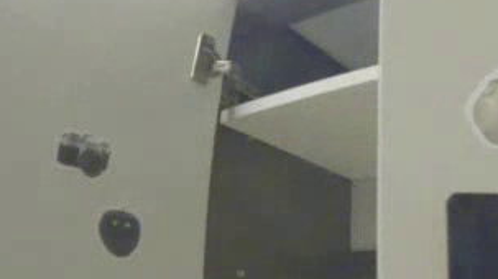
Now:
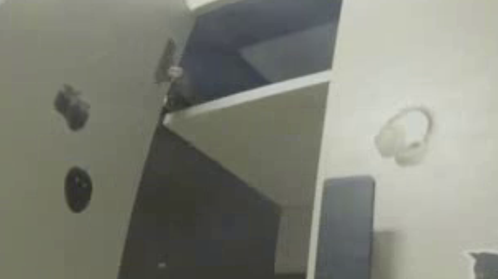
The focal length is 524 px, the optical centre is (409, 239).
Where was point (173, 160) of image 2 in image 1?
[240, 155]
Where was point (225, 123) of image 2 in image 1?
[286, 121]
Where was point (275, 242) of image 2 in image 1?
[348, 218]
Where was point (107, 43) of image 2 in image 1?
[141, 47]
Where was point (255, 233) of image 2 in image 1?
[327, 214]
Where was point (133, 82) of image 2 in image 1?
[179, 85]
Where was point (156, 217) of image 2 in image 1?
[228, 224]
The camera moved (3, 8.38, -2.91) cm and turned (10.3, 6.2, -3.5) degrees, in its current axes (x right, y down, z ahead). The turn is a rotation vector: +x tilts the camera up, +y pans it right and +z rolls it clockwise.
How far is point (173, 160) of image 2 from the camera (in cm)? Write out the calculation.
In image 1: (240, 155)
Lens distortion: too large to triangulate
Depth ≈ 53.6 cm
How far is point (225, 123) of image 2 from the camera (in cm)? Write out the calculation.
In image 1: (286, 121)
Lens distortion: too large to triangulate
Depth ≈ 53.9 cm
